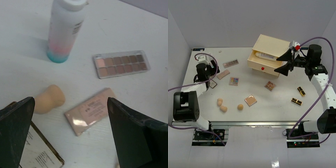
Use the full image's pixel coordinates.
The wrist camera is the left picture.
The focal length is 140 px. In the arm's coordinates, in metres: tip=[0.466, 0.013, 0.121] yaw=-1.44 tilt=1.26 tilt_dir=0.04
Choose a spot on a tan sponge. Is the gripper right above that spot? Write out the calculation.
Tan sponge: pixel (49, 99)
Going straight down, the gripper lands at: (56, 114)
Offset right in the picture ≈ -0.018 m
Offset up in the picture ≈ 0.018 m
Picture right, in the arm's axes = (cos(yaw), sin(yaw)) = (cos(-1.44), sin(-1.44)) = (0.130, -0.991)
Picture up, in the arm's axes = (-sin(yaw), cos(yaw)) = (0.991, 0.130)
Move = offset right · picture right + offset up · picture up = -0.018 · (0.130, -0.991) + 0.018 · (0.991, 0.130) = (0.015, 0.020) m
Target = tip + move = (0.466, 0.013) + (0.015, 0.020) = (0.481, 0.033) m
Length of the move = √(0.015² + 0.020²) = 0.025 m
Lined up (within 0.02 m)? 0.025 ≥ 0.02, so no
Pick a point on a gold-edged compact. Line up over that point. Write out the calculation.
Gold-edged compact: pixel (41, 150)
Going straight down, the gripper lands at: (56, 114)
Offset right in the picture ≈ -0.023 m
Offset up in the picture ≈ -0.058 m
Picture right, in the arm's axes = (cos(yaw), sin(yaw)) = (cos(-1.44), sin(-1.44)) = (0.130, -0.991)
Picture up, in the arm's axes = (-sin(yaw), cos(yaw)) = (0.991, 0.130)
Move = offset right · picture right + offset up · picture up = -0.023 · (0.130, -0.991) + (-0.058) · (0.991, 0.130) = (-0.060, 0.015) m
Target = tip + move = (0.466, 0.013) + (-0.060, 0.015) = (0.406, 0.028) m
Length of the move = √((-0.060)² + 0.015²) = 0.062 m
Lined up already (within 0.02 m)? 0.062 ≥ 0.02, so no
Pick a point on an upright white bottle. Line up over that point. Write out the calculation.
Upright white bottle: pixel (65, 31)
Going straight down, the gripper lands at: (56, 114)
Offset right in the picture ≈ -0.008 m (as if seen from straight overhead; perspective puts the point's pixel right of the landing spot)
Offset up in the picture ≈ 0.095 m
Picture right, in the arm's axes = (cos(yaw), sin(yaw)) = (cos(-1.44), sin(-1.44)) = (0.130, -0.991)
Picture up, in the arm's axes = (-sin(yaw), cos(yaw)) = (0.991, 0.130)
Move = offset right · picture right + offset up · picture up = -0.008 · (0.130, -0.991) + 0.095 · (0.991, 0.130) = (0.093, 0.020) m
Target = tip + move = (0.466, 0.013) + (0.093, 0.020) = (0.559, 0.033) m
Length of the move = √(0.093² + 0.020²) = 0.095 m
Lined up already (within 0.02 m)? 0.095 ≥ 0.02, so no
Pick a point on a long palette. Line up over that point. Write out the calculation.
Long palette: pixel (121, 63)
Going straight down, the gripper lands at: (56, 114)
Offset right in the picture ≈ 0.136 m
Offset up in the picture ≈ 0.116 m
Picture right, in the arm's axes = (cos(yaw), sin(yaw)) = (cos(-1.44), sin(-1.44)) = (0.130, -0.991)
Picture up, in the arm's axes = (-sin(yaw), cos(yaw)) = (0.991, 0.130)
Move = offset right · picture right + offset up · picture up = 0.136 · (0.130, -0.991) + 0.116 · (0.991, 0.130) = (0.133, -0.120) m
Target = tip + move = (0.466, 0.013) + (0.133, -0.120) = (0.599, -0.107) m
Length of the move = √(0.133² + (-0.120)²) = 0.179 m
Lined up already (within 0.02 m)? 0.179 ≥ 0.02, so no
